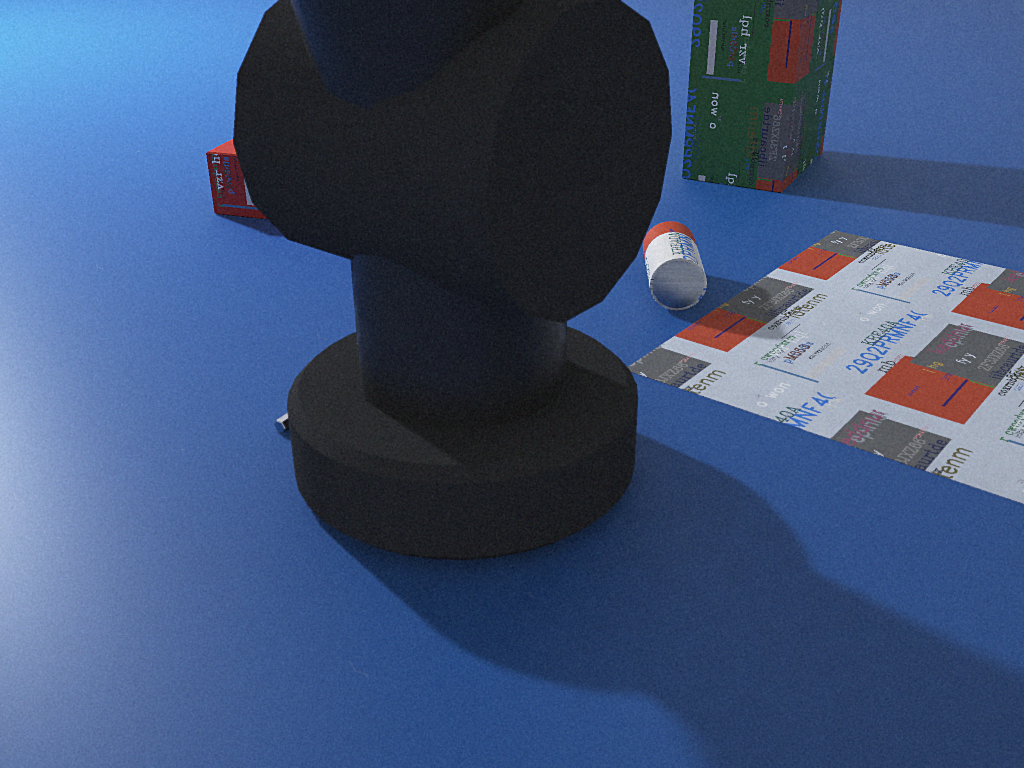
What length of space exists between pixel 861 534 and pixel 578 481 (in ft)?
0.31

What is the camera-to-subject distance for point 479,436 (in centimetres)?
33.8

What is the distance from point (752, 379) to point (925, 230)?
0.709 ft

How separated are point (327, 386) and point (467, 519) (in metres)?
0.07

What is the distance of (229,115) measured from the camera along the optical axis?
0.83m

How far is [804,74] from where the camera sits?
640 millimetres

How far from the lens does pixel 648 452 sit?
0.40 m

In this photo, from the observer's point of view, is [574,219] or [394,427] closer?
[574,219]

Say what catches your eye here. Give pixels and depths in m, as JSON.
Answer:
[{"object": "battery", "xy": [674, 266], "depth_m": 0.495}]

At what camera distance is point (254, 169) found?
1.082ft

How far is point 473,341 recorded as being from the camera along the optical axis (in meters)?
0.33

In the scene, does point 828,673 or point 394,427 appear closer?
point 828,673

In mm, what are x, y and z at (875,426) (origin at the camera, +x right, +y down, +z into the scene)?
(137, 16, 411)

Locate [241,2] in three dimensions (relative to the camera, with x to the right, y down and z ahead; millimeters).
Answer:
(-322, -454, 1298)

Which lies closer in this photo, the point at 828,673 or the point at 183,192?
the point at 828,673

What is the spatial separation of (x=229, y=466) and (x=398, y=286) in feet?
0.36

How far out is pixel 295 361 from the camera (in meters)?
0.46

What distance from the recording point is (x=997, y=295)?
0.52m
